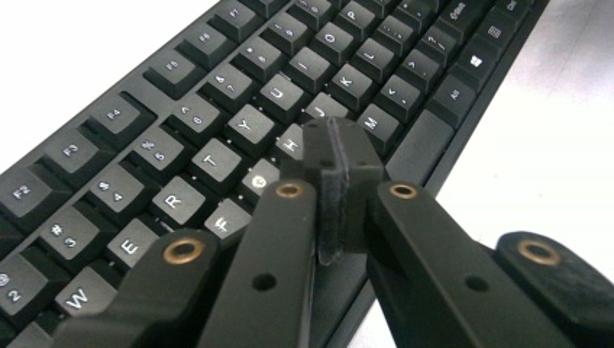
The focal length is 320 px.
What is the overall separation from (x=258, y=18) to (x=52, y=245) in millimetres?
116

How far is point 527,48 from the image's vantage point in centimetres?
17.9

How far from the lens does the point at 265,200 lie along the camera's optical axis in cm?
7.5

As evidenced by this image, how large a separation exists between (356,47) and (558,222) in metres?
0.12

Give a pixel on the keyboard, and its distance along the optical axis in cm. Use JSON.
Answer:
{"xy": [216, 138], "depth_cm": 11.8}

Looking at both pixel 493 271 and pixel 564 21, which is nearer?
pixel 493 271

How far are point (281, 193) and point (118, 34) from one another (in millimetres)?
138

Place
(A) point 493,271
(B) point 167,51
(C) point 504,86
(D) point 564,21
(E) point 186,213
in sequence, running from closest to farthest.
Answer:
(A) point 493,271, (E) point 186,213, (B) point 167,51, (C) point 504,86, (D) point 564,21

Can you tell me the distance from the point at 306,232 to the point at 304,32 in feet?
0.34

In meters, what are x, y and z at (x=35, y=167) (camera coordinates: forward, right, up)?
(0.106, -0.093, 0.002)

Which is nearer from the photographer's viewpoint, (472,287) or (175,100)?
(472,287)

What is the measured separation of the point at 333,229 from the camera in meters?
0.09

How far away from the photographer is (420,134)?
12.8cm

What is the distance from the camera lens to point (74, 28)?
15.4 centimetres

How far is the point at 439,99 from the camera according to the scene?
0.14m

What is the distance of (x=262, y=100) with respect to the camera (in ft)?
0.41

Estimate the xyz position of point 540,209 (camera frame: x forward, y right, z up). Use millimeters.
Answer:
(141, 106, -16)

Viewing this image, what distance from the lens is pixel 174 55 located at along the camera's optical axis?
0.13m
